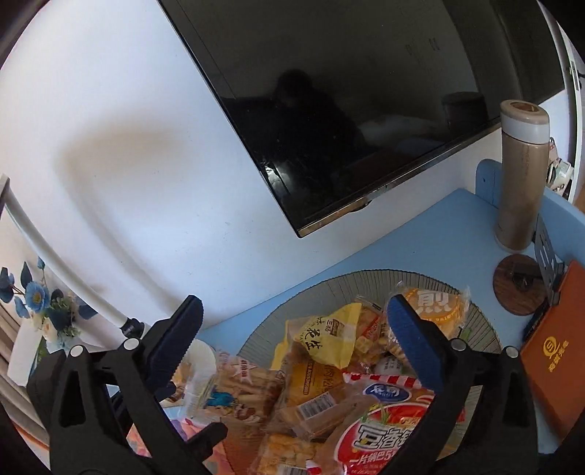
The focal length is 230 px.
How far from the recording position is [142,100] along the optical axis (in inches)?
6.96

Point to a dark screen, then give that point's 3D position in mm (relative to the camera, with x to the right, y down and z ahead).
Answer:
[347, 110], at (40, -90, 144)

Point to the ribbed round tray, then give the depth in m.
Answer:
[366, 280], 0.227 m

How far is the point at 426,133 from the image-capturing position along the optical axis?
16.0 cm

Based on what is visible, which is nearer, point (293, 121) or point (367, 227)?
point (293, 121)

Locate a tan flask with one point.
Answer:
[521, 183]

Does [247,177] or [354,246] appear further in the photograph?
[354,246]

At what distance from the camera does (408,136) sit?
0.160 meters

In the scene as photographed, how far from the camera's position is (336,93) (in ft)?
0.448

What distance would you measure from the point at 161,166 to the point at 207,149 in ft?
0.198

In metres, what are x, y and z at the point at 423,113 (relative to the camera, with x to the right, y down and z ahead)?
(0.114, -0.104, 0.151)

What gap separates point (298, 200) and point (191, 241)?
0.617ft

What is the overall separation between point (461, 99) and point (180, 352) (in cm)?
28.8

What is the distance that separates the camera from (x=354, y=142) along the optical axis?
15.7 cm

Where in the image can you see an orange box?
[556, 362]

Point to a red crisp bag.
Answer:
(388, 439)

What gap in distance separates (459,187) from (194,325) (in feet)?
1.537

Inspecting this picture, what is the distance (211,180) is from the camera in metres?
0.252

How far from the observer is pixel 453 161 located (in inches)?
12.22

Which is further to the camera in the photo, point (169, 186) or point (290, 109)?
point (169, 186)

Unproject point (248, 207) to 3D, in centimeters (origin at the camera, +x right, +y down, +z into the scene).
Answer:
(-5.7, -3.3, 28.2)

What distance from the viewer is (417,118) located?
0.152 meters
